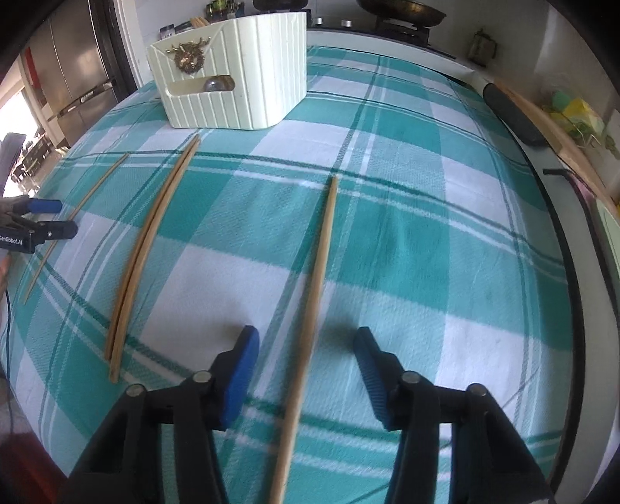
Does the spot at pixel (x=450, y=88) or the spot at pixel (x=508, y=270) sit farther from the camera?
spot at pixel (x=450, y=88)
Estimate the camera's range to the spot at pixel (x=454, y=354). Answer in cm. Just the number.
11.7
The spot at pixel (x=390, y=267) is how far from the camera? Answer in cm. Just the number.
14.4
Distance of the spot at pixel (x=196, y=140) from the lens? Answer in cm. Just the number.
21.0
